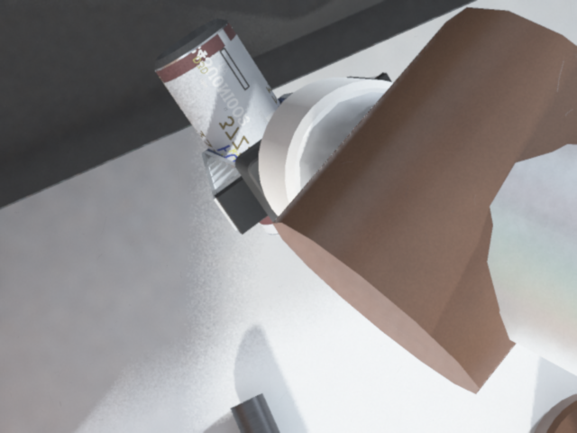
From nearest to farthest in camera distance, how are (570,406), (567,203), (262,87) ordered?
(567,203)
(262,87)
(570,406)

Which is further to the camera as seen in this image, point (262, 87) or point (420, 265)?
point (262, 87)

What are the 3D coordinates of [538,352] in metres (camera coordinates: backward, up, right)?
(-0.236, -0.039, 0.071)

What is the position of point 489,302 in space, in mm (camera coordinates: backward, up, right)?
(-232, -24, 56)

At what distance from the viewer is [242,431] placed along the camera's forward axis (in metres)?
0.61

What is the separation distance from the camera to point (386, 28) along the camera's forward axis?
0.78 m

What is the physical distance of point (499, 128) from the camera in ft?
0.77

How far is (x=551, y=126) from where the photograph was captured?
23.4cm

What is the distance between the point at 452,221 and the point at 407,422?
430mm

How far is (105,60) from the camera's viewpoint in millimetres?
582

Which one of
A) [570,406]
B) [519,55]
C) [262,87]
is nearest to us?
[519,55]

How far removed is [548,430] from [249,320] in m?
0.23

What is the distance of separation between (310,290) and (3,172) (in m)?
0.28

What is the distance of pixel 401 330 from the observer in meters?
0.26

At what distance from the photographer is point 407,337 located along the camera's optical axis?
0.27 m

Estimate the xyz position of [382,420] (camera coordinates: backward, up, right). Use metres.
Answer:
(-0.628, -0.155, 0.071)

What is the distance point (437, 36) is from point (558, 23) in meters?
0.46

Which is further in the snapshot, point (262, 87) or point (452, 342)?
point (262, 87)

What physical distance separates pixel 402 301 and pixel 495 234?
32 mm

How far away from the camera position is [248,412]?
60.4 cm

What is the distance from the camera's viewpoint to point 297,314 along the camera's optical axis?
64.2 centimetres

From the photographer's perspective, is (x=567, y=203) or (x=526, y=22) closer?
(x=567, y=203)

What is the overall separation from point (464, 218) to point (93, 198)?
47.6 centimetres
